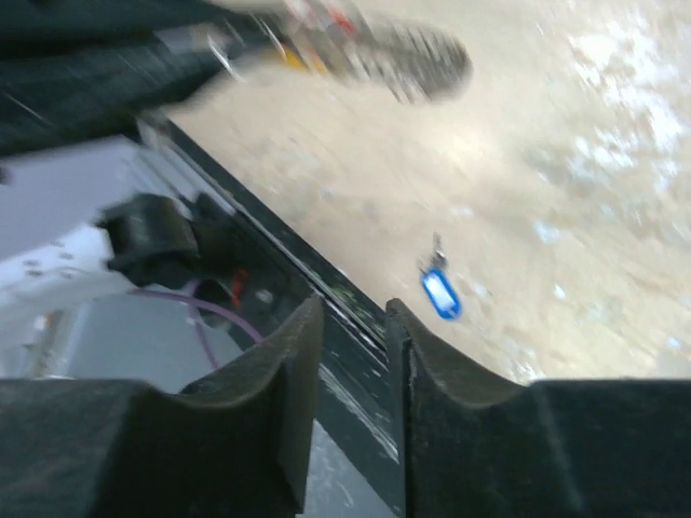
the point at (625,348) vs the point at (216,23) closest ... point at (216,23)
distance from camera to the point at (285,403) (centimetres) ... 8.3
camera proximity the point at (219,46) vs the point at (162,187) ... point at (219,46)
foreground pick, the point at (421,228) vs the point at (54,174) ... point at (421,228)
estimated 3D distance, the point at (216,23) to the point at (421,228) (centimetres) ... 26.4
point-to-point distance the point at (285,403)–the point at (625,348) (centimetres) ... 29.6
